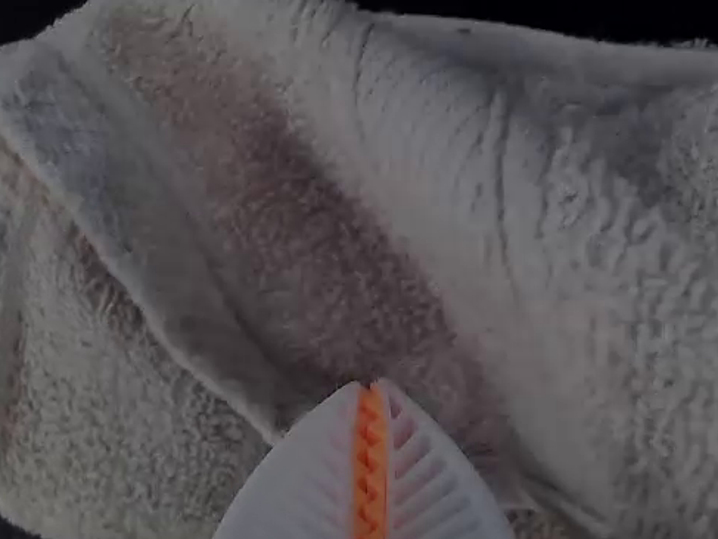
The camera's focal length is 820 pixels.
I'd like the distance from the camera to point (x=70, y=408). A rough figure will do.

It's 14 cm away.

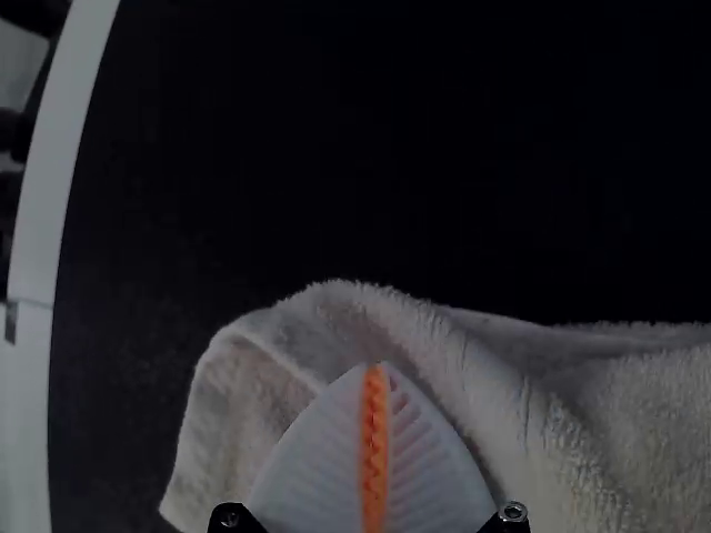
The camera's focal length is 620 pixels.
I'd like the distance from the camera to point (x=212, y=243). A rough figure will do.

It's 31 cm away.

